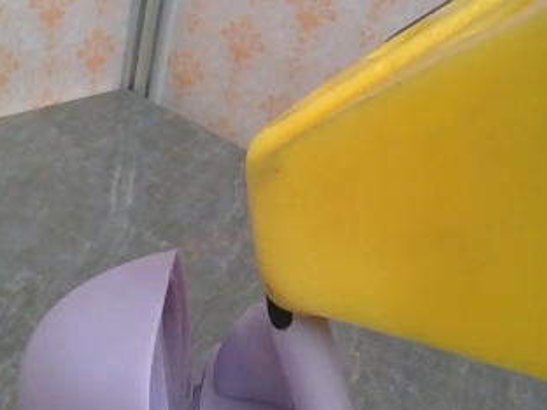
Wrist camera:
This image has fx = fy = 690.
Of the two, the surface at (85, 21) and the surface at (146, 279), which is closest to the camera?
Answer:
the surface at (146, 279)
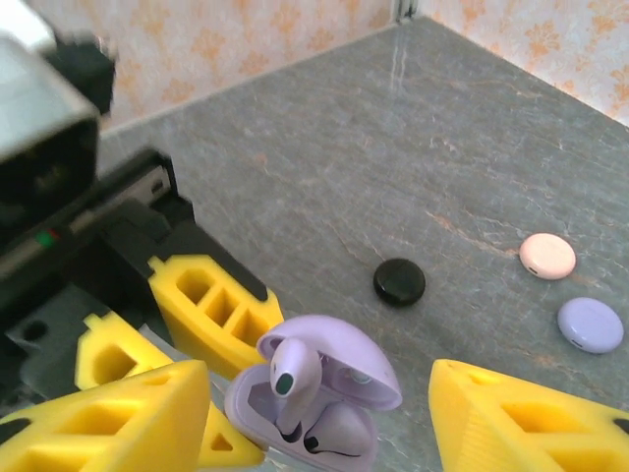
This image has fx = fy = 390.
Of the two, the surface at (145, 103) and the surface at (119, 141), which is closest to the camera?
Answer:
the surface at (119, 141)
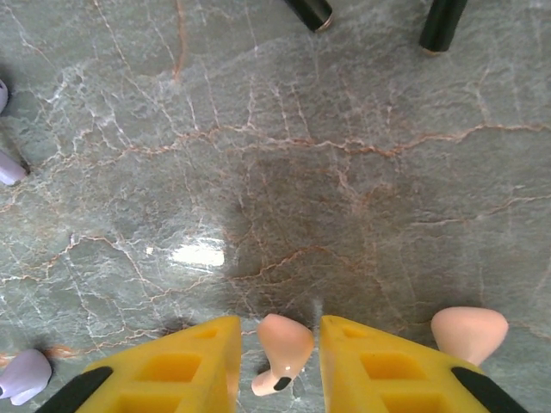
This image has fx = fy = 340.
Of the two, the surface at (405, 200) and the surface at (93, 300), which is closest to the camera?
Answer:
the surface at (405, 200)
